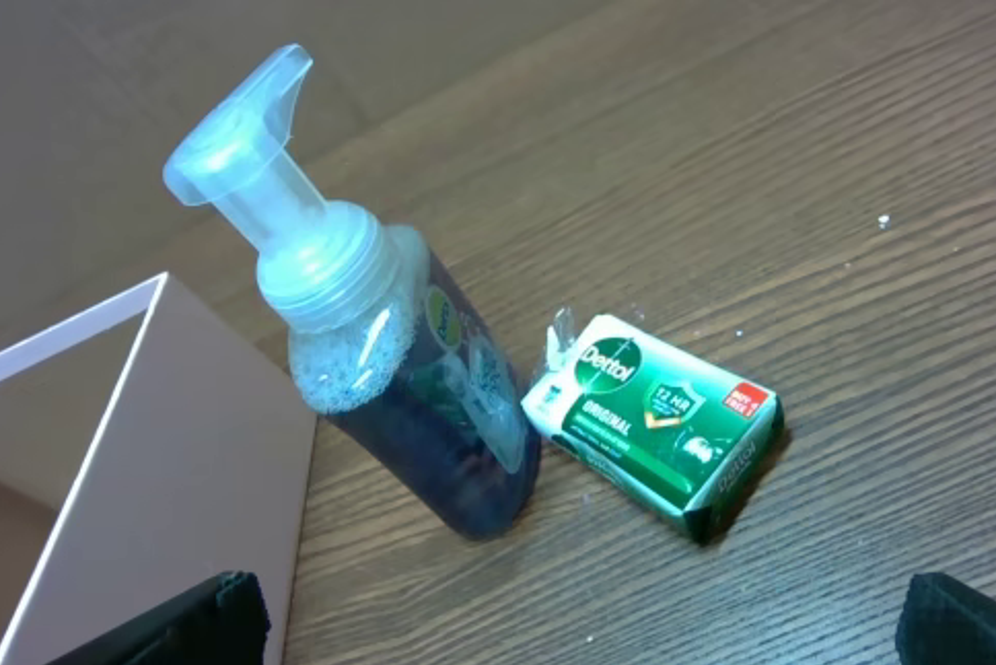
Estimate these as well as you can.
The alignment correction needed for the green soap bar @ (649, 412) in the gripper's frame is 2.7cm to the right and 4.3cm down.
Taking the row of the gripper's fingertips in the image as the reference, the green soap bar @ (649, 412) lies above it.
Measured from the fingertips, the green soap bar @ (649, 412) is 14.8cm away.
